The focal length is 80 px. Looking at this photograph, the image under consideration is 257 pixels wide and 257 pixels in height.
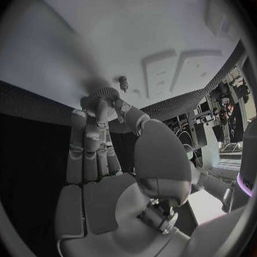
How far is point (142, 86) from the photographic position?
0.151m

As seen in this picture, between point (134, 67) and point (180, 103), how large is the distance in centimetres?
31.1

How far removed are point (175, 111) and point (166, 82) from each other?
35.5 centimetres

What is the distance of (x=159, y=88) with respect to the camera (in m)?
0.159

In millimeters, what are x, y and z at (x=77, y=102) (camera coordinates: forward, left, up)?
(135, 103, 43)

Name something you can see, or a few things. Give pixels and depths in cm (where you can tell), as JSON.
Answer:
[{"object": "peg", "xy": [123, 82], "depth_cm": 11.3}, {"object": "small gear", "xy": [100, 95]}]

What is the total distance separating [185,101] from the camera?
29.2 cm

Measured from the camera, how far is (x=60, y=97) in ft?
0.337

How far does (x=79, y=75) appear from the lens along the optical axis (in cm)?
8.5

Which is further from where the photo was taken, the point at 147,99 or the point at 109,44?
the point at 147,99

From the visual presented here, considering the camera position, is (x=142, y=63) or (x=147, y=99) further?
(x=147, y=99)

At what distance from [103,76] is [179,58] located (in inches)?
4.79

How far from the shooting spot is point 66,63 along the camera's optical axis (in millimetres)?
62

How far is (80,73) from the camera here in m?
0.084

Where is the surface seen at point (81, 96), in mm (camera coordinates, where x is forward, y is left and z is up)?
(124, 86, 49)

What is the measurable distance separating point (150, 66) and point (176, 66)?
5.1cm

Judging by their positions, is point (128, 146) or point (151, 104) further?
point (128, 146)

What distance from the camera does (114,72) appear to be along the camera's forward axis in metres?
0.104
